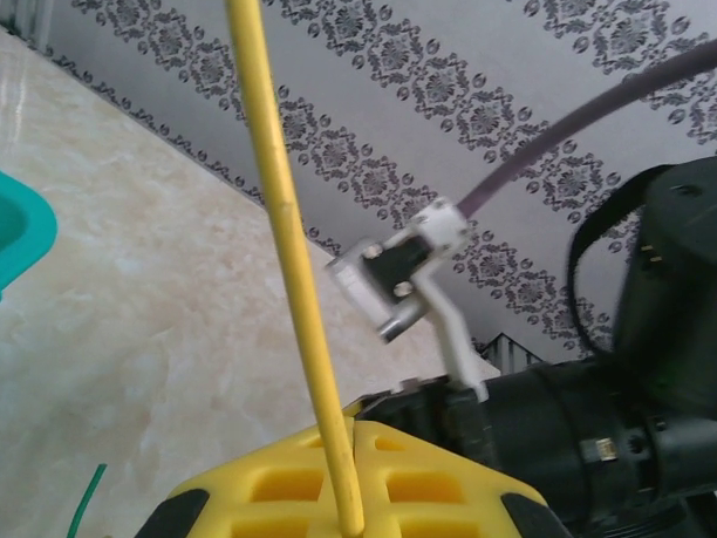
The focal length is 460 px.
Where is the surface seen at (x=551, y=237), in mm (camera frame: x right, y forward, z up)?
(224, 538, 37)

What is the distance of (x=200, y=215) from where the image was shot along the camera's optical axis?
1.511 ft

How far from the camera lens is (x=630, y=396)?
0.511ft

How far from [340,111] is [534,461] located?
1.516ft

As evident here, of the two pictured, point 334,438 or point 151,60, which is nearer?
point 334,438

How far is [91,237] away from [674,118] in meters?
0.546

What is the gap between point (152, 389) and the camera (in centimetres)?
30.4

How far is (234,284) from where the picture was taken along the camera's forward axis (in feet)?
1.370

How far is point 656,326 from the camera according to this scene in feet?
0.432

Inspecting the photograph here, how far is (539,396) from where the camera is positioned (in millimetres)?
162

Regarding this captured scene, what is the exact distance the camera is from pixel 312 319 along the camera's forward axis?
0.174 feet

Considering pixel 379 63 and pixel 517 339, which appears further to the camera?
pixel 517 339

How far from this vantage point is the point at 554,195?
0.516 meters

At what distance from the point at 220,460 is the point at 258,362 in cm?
8.8

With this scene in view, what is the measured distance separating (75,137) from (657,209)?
48.9 cm

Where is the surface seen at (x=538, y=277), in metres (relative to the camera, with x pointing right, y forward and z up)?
(0.219, 0.564, -0.010)

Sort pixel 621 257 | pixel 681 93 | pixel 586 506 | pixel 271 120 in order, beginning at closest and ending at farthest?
pixel 271 120
pixel 586 506
pixel 681 93
pixel 621 257
